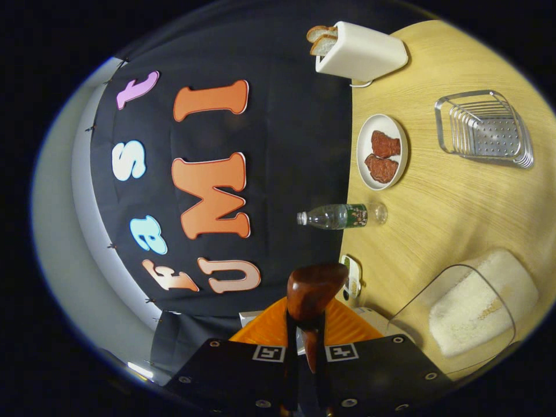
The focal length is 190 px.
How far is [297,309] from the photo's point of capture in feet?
0.294

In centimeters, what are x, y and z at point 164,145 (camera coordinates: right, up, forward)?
(-46.6, 28.3, 60.5)

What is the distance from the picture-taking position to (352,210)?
40.0 cm

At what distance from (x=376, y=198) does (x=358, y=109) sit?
33.7 cm

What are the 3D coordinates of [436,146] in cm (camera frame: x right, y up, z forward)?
(26.9, 12.8, 21.6)

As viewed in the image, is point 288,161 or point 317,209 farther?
point 288,161

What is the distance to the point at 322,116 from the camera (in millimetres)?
591

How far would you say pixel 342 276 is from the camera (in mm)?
83

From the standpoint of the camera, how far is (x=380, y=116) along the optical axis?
13.69 inches

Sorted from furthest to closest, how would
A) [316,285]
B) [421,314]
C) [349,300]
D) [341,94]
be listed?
1. [349,300]
2. [341,94]
3. [421,314]
4. [316,285]

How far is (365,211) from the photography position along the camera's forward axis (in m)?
0.401

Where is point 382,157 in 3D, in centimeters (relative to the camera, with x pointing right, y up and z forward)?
(24.7, 14.3, 38.0)

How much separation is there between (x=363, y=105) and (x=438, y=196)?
39.7cm

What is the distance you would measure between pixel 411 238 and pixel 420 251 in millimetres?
41

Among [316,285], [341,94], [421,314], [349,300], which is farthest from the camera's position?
[349,300]

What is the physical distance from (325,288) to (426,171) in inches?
12.98

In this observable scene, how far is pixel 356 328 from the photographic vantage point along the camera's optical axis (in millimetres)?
75

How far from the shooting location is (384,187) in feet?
1.212

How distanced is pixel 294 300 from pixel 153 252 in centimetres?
102.2

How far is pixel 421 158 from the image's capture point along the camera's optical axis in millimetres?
263

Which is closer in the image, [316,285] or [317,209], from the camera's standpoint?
[316,285]

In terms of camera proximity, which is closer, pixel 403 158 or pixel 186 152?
pixel 403 158

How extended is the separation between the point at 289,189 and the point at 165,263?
801 millimetres
